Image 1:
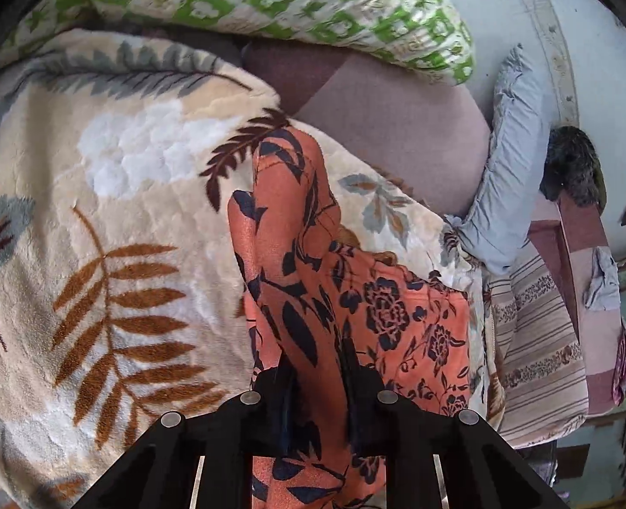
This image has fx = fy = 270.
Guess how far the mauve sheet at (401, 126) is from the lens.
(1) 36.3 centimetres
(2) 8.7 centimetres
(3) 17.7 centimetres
1
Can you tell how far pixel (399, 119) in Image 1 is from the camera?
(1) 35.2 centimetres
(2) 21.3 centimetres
1
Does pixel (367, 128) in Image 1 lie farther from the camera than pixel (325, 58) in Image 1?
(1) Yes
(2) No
1
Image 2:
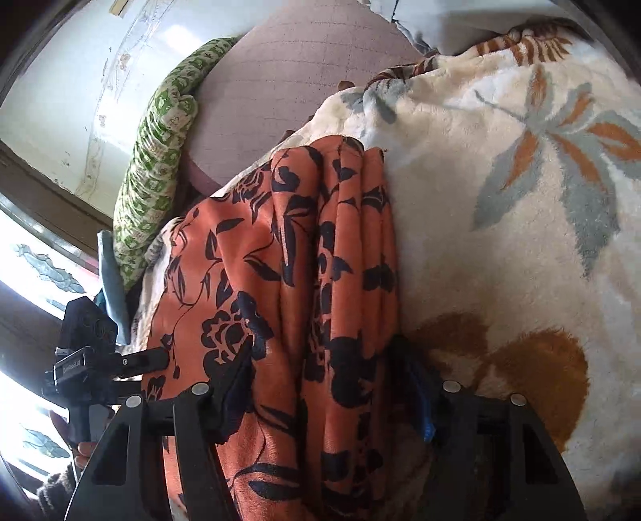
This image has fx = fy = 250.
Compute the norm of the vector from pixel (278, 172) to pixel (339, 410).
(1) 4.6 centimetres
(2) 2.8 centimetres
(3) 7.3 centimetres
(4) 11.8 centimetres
4
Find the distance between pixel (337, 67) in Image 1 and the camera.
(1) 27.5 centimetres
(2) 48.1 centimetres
1
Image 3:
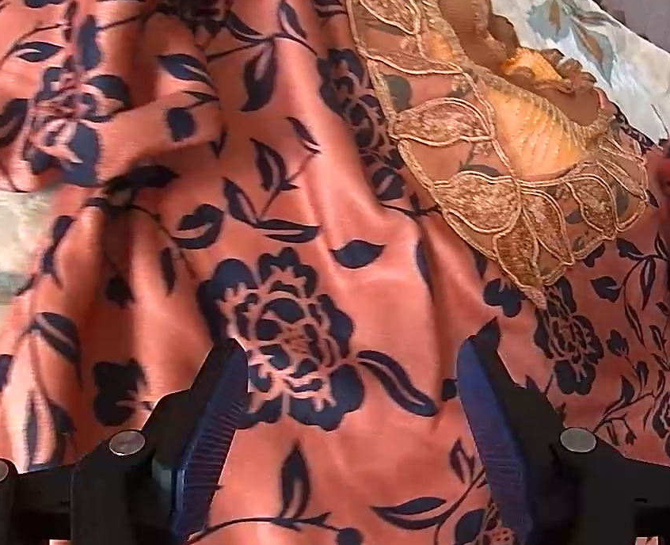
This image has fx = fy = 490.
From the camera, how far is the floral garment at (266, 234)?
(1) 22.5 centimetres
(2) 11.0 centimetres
1
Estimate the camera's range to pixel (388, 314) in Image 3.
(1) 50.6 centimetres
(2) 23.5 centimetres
2
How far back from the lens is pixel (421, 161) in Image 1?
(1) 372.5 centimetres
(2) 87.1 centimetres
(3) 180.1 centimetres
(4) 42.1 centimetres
4
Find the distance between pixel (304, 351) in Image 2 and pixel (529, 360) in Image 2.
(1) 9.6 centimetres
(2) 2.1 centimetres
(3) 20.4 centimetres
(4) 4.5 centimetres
1
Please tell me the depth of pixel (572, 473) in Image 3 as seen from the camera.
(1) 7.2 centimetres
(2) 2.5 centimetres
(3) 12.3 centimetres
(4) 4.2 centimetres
1
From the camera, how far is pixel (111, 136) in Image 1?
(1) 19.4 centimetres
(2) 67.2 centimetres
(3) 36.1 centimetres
1
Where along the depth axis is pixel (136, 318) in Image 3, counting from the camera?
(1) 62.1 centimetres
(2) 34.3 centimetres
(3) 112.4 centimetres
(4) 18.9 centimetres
4
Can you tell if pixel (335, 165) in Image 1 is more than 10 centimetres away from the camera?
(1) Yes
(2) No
1
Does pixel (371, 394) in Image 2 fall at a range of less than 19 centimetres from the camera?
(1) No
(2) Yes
2
